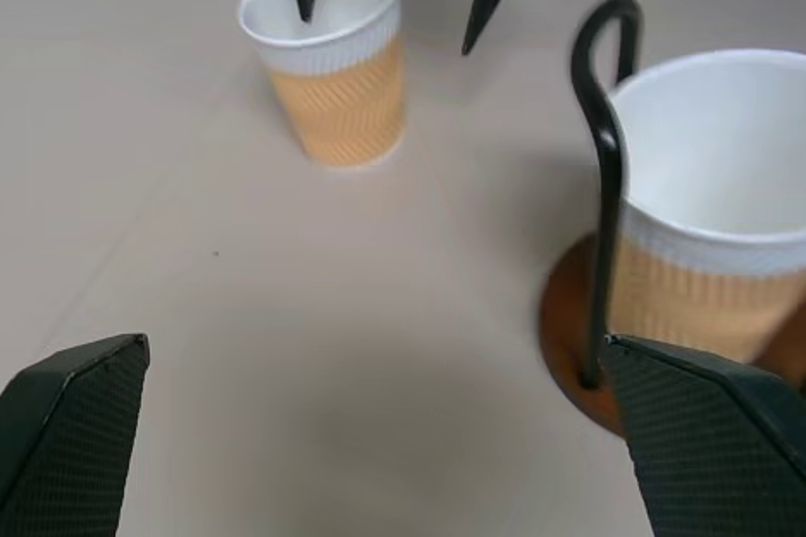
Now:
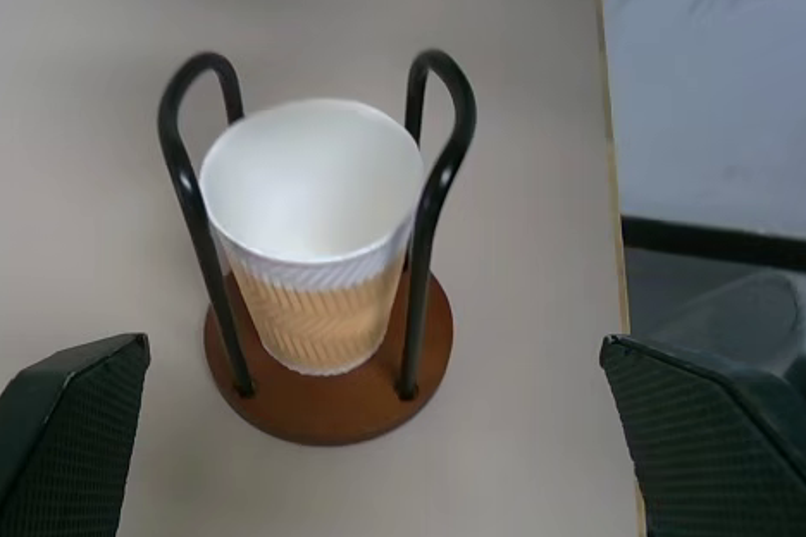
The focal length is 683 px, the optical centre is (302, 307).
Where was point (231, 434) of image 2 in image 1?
[565, 425]
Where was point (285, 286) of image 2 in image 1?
[676, 263]
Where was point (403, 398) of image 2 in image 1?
hidden
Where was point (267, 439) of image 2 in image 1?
[607, 436]
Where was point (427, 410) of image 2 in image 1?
out of view
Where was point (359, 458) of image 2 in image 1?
hidden
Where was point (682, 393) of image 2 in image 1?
on the gripper
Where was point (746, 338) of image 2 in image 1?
out of view
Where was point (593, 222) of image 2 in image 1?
out of view
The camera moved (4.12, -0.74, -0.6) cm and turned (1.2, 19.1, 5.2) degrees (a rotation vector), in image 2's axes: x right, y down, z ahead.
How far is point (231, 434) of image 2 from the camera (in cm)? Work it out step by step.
In image 1: (565, 425)
Lens distortion: small
Corrected for the turn = (565, 425) rotated by (-1.2, -19.1, -5.2) degrees = (335, 418)
Disparity in x = 335 − 231 = 104 px
Pixels from centre = 335 − 302 = 33 px
Depth = (focal length × move right − pixels from centre × move ahead) / disparity = (683 × 4.12 − 33 × (-0.6)) / 104 = (2813.96 − (-19.8)) / 104 = 2833.76 / 104 = 27.2 cm
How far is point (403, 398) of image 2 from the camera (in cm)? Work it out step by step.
In image 1: hidden, so can't triangulate
Estimated depth ≈ 26.6 cm
